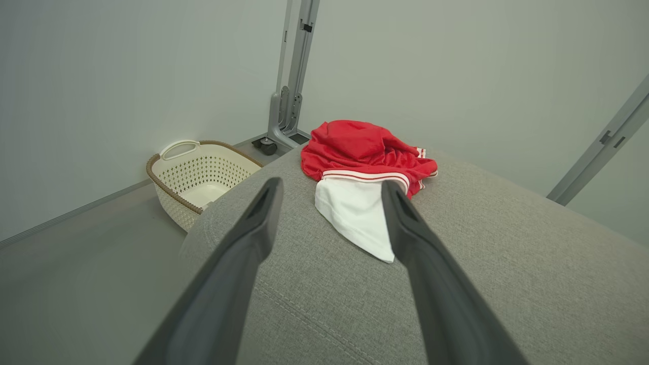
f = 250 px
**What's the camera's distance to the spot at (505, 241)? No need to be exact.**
31 cm

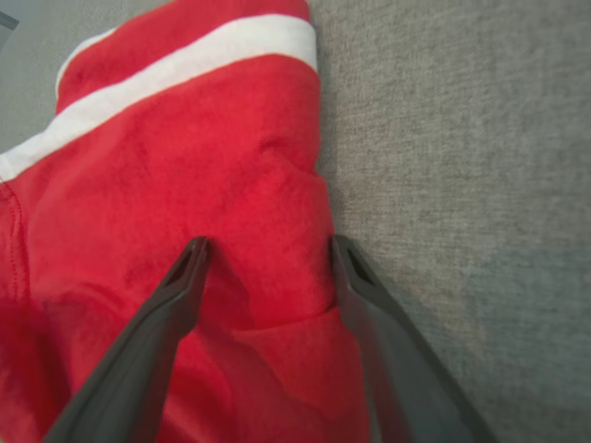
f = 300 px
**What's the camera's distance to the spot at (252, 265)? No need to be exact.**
10 cm

